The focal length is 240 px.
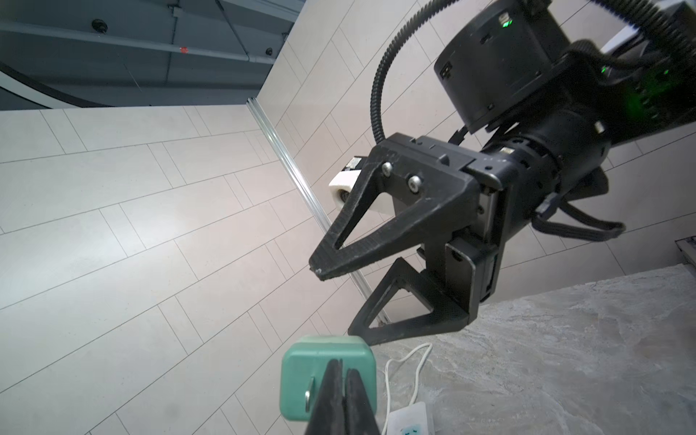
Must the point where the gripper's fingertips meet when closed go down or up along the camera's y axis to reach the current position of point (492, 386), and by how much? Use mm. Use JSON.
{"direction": "down", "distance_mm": 206}

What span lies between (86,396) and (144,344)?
0.343 feet

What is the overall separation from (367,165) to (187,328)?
2.004 ft

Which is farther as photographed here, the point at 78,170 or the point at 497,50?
the point at 78,170

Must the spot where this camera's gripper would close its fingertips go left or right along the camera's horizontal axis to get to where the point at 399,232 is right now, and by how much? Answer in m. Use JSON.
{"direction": "right", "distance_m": 0.030}

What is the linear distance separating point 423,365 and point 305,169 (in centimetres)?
68.9

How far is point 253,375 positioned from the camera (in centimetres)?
60.6

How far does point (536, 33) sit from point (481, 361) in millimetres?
511

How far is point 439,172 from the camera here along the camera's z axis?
12.1 cm

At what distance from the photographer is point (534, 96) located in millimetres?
161

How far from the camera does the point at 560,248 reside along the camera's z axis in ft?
1.808

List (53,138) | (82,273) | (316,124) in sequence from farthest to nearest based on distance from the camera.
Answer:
(316,124)
(53,138)
(82,273)

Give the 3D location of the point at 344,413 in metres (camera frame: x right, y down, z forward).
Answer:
(0.002, 0.049, 0.068)

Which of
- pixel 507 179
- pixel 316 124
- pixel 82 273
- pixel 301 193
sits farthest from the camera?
pixel 301 193

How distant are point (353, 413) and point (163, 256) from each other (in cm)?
68.0

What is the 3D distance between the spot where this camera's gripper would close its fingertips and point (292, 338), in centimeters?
66.3

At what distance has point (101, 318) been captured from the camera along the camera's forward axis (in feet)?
1.609

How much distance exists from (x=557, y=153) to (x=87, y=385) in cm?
74.1

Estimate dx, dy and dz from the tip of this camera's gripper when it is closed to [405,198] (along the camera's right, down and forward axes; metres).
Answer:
(0.039, -0.066, 0.047)

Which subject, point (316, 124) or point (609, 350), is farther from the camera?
point (316, 124)

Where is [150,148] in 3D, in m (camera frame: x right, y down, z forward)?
(-0.517, -0.205, 0.671)

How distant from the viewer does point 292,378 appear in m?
0.089

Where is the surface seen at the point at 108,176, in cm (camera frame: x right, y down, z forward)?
(-55.7, -11.7, 58.9)

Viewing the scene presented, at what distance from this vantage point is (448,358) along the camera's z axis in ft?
1.762

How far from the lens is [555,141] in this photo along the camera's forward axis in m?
0.152

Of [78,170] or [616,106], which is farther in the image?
[78,170]

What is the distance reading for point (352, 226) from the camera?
5.60 inches
